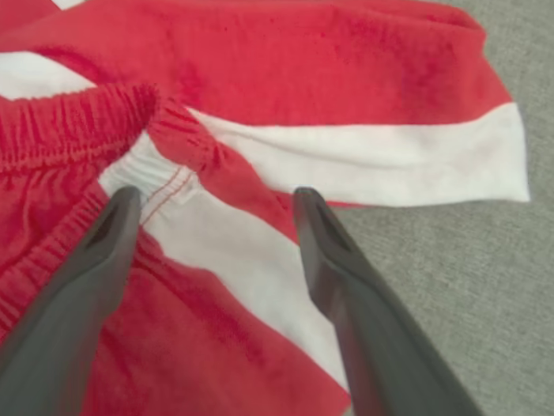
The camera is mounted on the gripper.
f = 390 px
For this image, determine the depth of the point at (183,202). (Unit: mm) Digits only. 104
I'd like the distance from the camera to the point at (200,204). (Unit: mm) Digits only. 105
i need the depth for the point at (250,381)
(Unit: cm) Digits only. 10.6
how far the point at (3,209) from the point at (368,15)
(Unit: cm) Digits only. 11.4
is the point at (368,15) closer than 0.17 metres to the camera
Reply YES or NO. YES
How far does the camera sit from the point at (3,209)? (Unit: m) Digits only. 0.092
